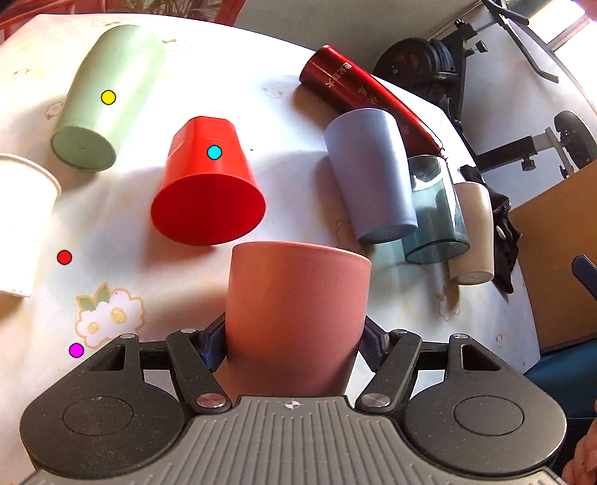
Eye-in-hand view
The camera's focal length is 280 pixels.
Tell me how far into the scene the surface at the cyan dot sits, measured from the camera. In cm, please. 13.4
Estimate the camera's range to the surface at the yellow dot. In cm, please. 12.4
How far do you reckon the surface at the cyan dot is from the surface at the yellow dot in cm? 8.6
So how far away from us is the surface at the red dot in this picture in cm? 12.5
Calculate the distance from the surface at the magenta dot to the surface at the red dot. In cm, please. 5.6
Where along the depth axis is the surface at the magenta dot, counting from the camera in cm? 11.2
